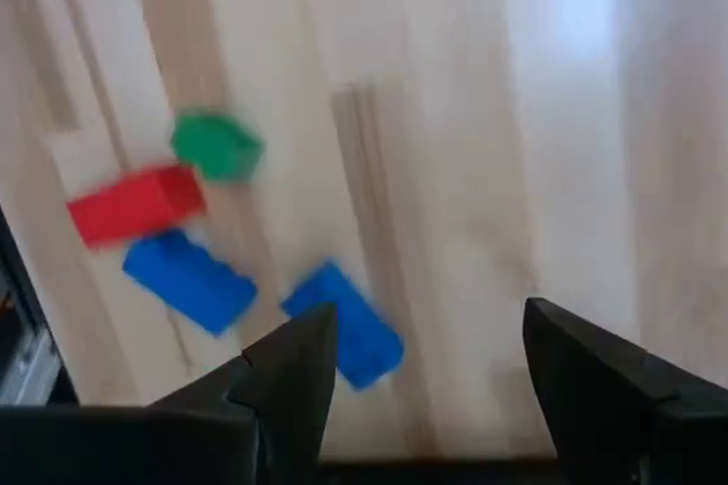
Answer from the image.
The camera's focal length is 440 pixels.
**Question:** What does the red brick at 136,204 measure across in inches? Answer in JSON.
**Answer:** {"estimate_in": 1.3}

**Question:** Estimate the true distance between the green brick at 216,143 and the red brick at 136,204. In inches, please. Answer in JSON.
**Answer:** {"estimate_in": 2.2}

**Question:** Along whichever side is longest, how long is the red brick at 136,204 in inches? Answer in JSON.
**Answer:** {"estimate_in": 2.6}

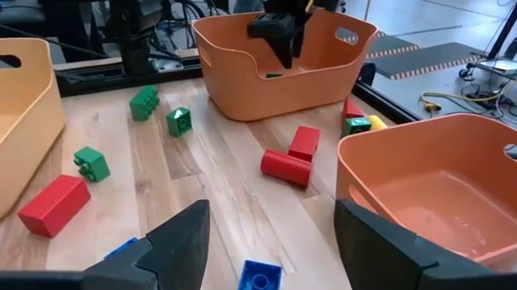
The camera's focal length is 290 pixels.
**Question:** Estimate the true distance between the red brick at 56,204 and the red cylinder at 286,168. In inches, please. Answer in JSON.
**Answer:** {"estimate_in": 9.8}

